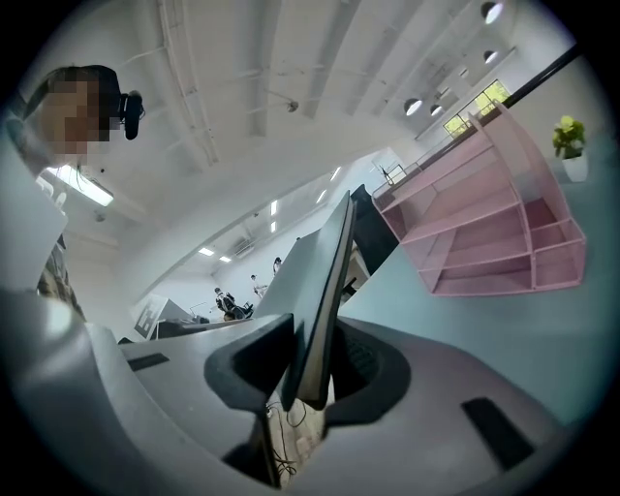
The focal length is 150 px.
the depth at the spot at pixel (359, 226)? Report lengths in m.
~1.046 m
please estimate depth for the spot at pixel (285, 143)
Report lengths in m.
~2.836 m
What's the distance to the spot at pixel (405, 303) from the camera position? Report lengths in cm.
~33.2 cm
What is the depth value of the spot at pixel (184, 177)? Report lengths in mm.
~2036 mm
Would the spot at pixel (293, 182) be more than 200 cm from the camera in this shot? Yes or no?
yes
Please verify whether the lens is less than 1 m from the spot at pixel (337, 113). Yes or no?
no
